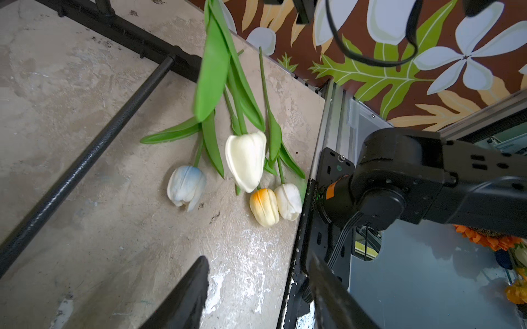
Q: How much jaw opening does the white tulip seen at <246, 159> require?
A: 3 centimetres.
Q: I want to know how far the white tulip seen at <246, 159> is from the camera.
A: 15 centimetres.
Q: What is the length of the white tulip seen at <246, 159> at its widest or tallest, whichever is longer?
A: 4 centimetres.
